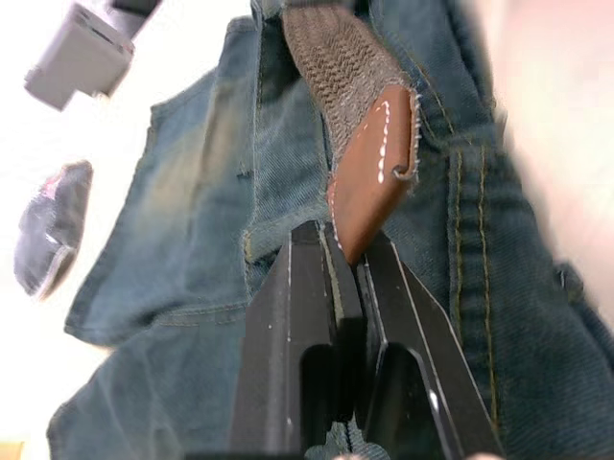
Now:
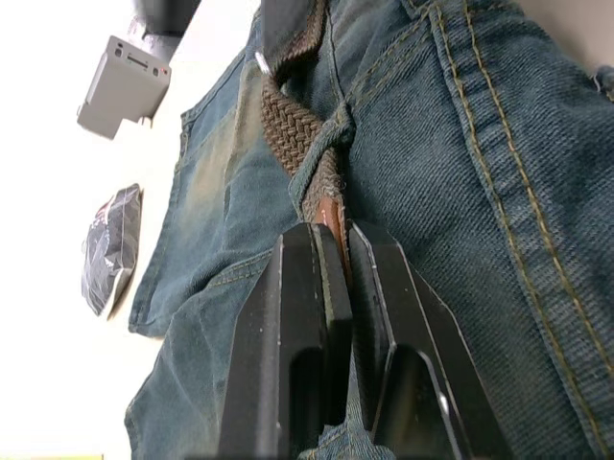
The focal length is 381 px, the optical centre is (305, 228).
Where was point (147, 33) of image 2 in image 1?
[112, 5]
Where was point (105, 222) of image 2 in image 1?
[51, 198]
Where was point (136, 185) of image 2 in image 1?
[87, 163]
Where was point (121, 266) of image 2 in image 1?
[64, 244]
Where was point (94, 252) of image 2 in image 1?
[35, 228]
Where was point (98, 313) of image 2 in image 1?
[31, 292]
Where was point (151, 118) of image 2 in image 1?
[107, 94]
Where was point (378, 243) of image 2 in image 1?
on the gripper
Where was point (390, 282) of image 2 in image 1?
on the gripper
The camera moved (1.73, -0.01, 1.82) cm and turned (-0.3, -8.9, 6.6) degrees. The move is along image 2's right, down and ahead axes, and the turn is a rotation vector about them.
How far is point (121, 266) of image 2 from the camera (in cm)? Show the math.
In image 1: (64, 244)
Lens distortion: small
With the camera's turn undone = (64, 244) rotated by (0.3, 8.9, -6.6) degrees = (143, 263)
Shift in x = 143 - 121 = 22 px
Pixels from centre = 143 - 305 = -162 px
Depth = (focal length · move right - pixels from centre · move ahead) / shift = (381 · 1.73 - (-162) · 1.82) / 22 = (659.13 - (-294.84)) / 22 = 953.97 / 22 = 43.4 cm
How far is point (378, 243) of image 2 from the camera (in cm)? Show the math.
In image 1: it moves with the camera, so can't triangulate
Depth by eye ≈ 7.5 cm
